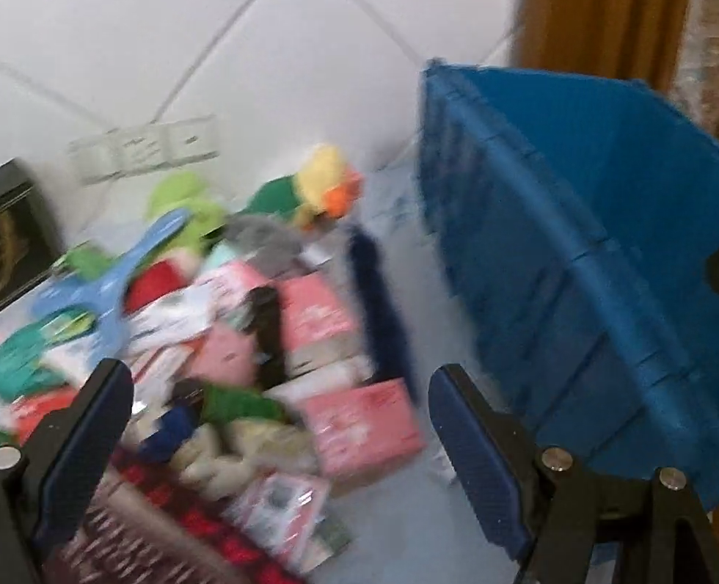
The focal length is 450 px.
Operator: which one is more distant the surface at column 217, row 520 or the surface at column 266, row 33
Use a full sentence.
Robot: Of the surface at column 217, row 520 and the surface at column 266, row 33, the more remote from the camera is the surface at column 266, row 33.
Operator: Compare the depth of the surface at column 135, row 519 and the surface at column 37, row 199; which is closer to the camera? Use a full sentence.
Robot: Of the surface at column 135, row 519 and the surface at column 37, row 199, the camera is closer to the surface at column 135, row 519.
Operator: Give me the depth of the surface at column 48, row 147. Roughly is fine. Use a full sentence.
Robot: The distance from the camera to the surface at column 48, row 147 comes out to 59cm.
Operator: At what distance from the camera does the surface at column 50, row 282 appear? Roughly is fine. Use a full sentence.
Robot: Measured from the camera, the surface at column 50, row 282 is 62cm away.
